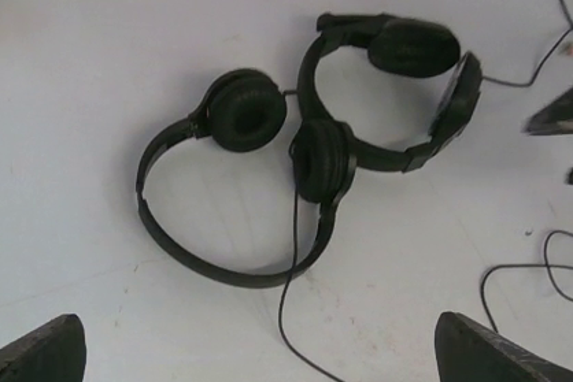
Query: If you cut out the ear cup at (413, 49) and the padded headset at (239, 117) and pasted them in a row reversing their left-to-right order, which would be leftmost, the ear cup or the padded headset? Return JSON.
Result: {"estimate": "the ear cup"}
Query: If this image loads line by line from the bottom up, which of the ear cup or the padded headset appears on screen first? Return JSON.
Result: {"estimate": "the padded headset"}
Query: With the gripper at the image centre, which of its sides is more likely to bump the ear cup, left or right? Return JSON.
Result: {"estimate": "right"}
Query: If you slide a sheet of paper up over the printed photo from its bottom edge, which of the ear cup or the padded headset gets hidden first? Return JSON.
Result: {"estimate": "the padded headset"}
